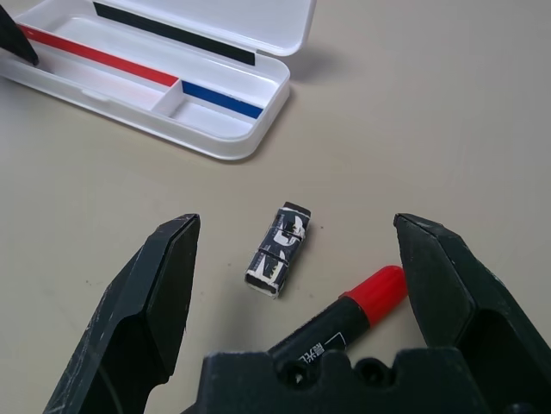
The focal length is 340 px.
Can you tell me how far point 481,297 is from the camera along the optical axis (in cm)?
7.8

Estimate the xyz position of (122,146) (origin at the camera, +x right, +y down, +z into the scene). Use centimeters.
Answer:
(-8.8, -3.7, 20.3)

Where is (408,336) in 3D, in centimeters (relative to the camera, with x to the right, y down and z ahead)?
(6.2, 5.8, 15.2)

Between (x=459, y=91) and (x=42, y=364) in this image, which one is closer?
(x=42, y=364)

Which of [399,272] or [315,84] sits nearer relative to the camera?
[399,272]

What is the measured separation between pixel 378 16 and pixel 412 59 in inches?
2.59

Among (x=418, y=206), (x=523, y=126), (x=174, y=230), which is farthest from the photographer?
(x=523, y=126)

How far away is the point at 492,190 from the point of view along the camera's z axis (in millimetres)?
202

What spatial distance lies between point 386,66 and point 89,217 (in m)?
0.24

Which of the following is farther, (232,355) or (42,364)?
(42,364)

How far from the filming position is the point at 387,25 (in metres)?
0.30

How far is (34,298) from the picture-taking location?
149 mm

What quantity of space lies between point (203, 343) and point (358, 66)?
0.23 m

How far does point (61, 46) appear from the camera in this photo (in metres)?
0.24

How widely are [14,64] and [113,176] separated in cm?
11.1

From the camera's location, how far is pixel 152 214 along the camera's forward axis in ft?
0.58

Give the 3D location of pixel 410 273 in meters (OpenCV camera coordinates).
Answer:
(0.046, 0.022, 0.111)

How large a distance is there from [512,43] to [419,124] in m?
0.16

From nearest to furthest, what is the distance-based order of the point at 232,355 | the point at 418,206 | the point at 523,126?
the point at 232,355, the point at 418,206, the point at 523,126

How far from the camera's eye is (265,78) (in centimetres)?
24.4

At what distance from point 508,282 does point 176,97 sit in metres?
0.22

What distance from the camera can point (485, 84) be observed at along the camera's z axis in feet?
0.86

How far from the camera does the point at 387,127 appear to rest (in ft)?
0.74
